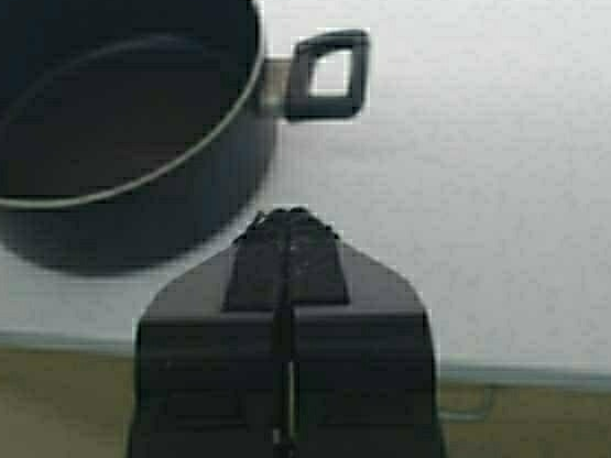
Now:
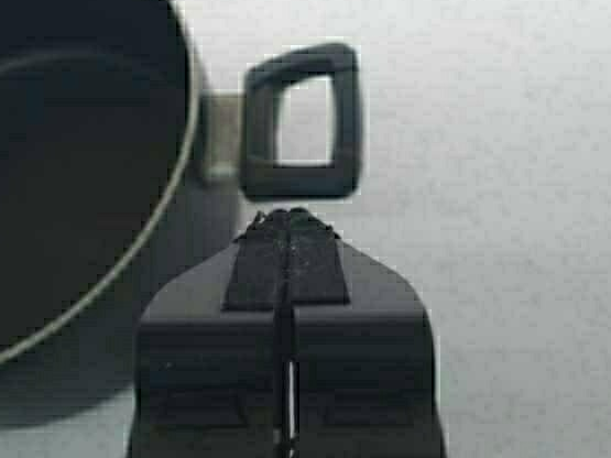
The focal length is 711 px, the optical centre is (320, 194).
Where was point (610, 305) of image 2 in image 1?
[538, 223]
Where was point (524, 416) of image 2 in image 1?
[473, 286]
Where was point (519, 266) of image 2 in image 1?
[478, 196]
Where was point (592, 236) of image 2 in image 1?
[531, 180]
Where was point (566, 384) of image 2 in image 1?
[503, 269]
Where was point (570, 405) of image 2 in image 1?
[505, 281]
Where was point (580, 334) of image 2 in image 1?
[516, 239]
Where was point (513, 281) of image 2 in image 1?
[473, 204]
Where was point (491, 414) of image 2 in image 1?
[450, 283]
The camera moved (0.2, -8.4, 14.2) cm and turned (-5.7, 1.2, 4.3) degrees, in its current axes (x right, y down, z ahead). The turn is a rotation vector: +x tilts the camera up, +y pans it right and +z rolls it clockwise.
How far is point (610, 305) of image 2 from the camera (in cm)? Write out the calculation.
In image 1: (538, 223)
Lens distortion: small
Corrected for the turn = (538, 223) rotated by (5.7, -1.2, -4.3) degrees = (521, 136)
Shift in y = 136 - 305 = -169 px
Pixels from centre = 136 - 194 = -58 px
Depth = (focal length · move down - pixels from centre · move ahead) / shift = (711 · (-8.4) - (-58) · 14.2) / (-169) = (-5972.4 - (-823.6)) / (-169) = -5148.8 / (-169) = 30.5 cm
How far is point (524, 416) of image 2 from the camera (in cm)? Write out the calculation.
In image 1: (473, 286)
Lens distortion: small
Corrected for the turn = (473, 286) rotated by (5.7, -1.2, -4.3) degrees = (460, 204)
Shift in y = 204 - 416 = -212 px
Pixels from centre = 204 - 194 = 10 px
Depth = (focal length · move down - pixels from centre · move ahead) / shift = (711 · (-8.4) - 10 · 14.2) / (-212) = (-5972.4 - 142) / (-212) = -6114.4 / (-212) = 28.8 cm
